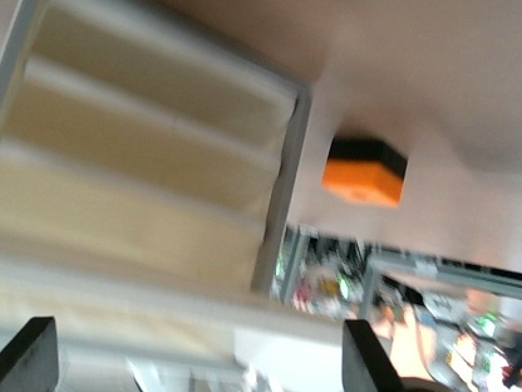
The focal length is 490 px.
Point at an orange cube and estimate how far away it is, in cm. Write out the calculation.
Location: (364, 172)
Opposite edges: (327, 164), (404, 176)
Size in the image = √((404 - 327)² + (176 - 164)²) = 78 px
Real size ≈ 9.8 cm
Distance from the camera = focal length × real size / size in the image = 490 × 9.8 / 78 = 61.6 cm
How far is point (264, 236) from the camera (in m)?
0.482
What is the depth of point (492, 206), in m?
0.732
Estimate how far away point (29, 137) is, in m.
0.387
